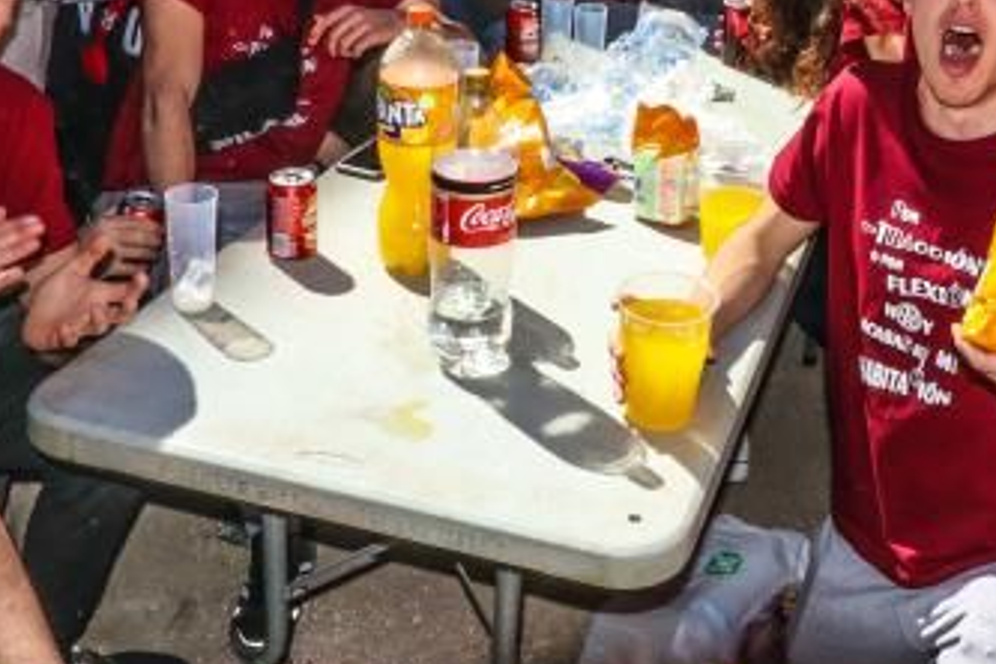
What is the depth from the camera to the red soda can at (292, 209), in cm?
298.4
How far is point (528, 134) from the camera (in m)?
3.377
